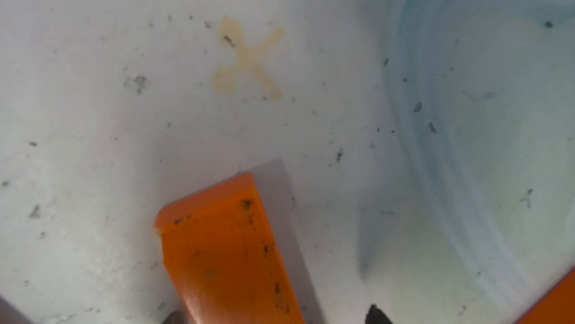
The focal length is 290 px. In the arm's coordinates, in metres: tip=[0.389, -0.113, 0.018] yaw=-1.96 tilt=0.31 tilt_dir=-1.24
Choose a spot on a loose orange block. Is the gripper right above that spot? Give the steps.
Loose orange block: at (236, 267)
Going straight down, the gripper lands at: (275, 312)
Offset right in the picture ≈ -0.013 m
Offset up in the picture ≈ 0.024 m
Picture right, in the arm's axes = (cos(yaw), sin(yaw)) = (cos(-1.96), sin(-1.96)) = (-0.379, -0.925)
Picture up, in the arm's axes = (-sin(yaw), cos(yaw)) = (0.925, -0.379)
Move = offset right × picture right + offset up × picture up = -0.013 × (-0.379, -0.925) + 0.024 × (0.925, -0.379) = (0.027, 0.003) m
Goal = tip + move = (0.389, -0.113) + (0.027, 0.003) = (0.416, -0.110) m
Distance to move = √(0.027² + 0.003²) = 0.027 m
Lined up (within 0.02 m)? 0.027 ≥ 0.02, so no
